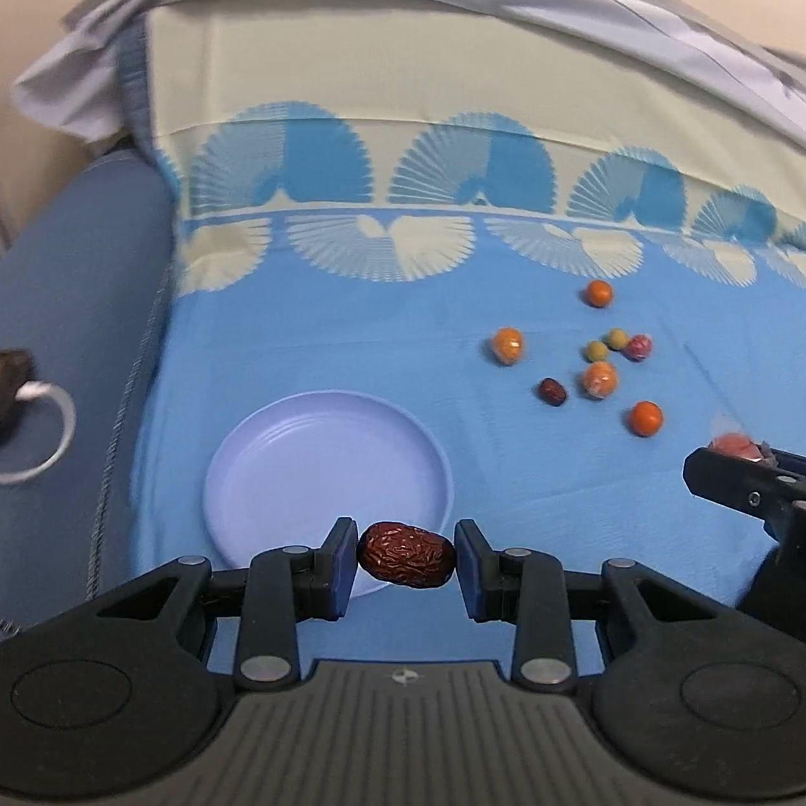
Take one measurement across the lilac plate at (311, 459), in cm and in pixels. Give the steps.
Actual size ≈ 20.4 cm
Edge pixels: (203, 492), (442, 450)
Size in the image = √((442 - 203)² + (492 - 450)²) = 243 px
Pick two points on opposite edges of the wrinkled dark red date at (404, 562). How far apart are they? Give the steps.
Actual size ≈ 1.8 cm
Edge pixels: (399, 584), (414, 526)
Size in the image = √((414 - 399)² + (584 - 526)²) = 60 px
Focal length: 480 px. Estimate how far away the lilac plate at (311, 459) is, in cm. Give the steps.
Depth = focal length · actual size / size in the image = 480 · 20.4 / 243 = 40.3 cm
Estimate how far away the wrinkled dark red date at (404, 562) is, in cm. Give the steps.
Depth = focal length · actual size / size in the image = 480 · 1.8 / 60 = 14.4 cm
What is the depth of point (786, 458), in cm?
15.7
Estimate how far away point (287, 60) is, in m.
0.511
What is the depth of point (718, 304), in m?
0.640
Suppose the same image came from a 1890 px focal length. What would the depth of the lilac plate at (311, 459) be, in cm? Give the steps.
Depth = focal length · actual size / size in the image = 1890 · 20.4 / 243 = 158.7 cm
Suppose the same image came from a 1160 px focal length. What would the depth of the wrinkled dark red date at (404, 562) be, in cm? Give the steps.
Depth = focal length · actual size / size in the image = 1160 · 1.8 / 60 = 34.8 cm
